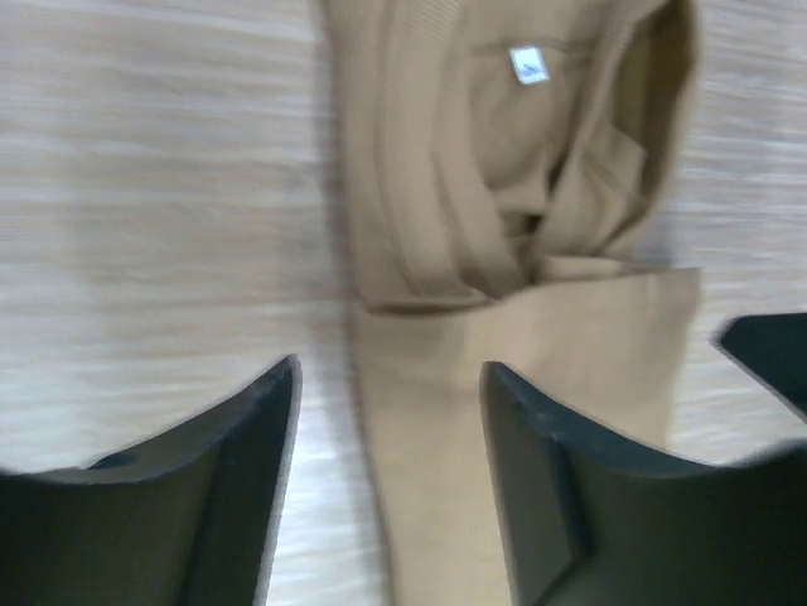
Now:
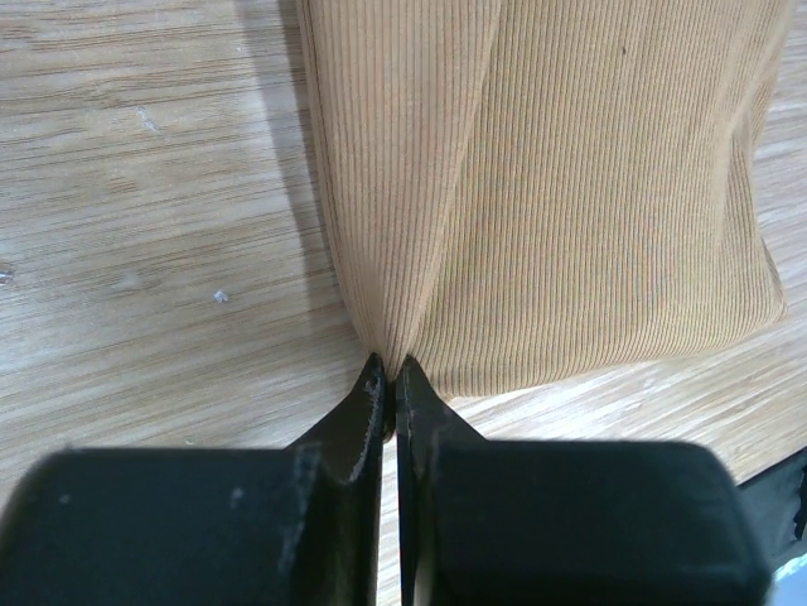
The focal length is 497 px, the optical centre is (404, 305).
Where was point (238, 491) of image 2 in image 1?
on the gripper
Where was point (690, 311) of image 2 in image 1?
out of view
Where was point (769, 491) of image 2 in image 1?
out of view
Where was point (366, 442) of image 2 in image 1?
on the gripper
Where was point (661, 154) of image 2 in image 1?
out of view
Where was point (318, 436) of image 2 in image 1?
on the gripper
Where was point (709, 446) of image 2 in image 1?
out of view
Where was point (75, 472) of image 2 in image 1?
on the gripper
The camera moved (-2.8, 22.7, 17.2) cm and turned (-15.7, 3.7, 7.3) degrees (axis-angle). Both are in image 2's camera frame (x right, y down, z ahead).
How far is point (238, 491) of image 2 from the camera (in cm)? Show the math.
Match in image 1: it moves with the camera, so can't triangulate
Estimated depth ≈ 3.2 cm
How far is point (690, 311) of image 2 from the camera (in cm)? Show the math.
Match in image 1: out of view, so can't triangulate
Estimated depth ≈ 19.4 cm
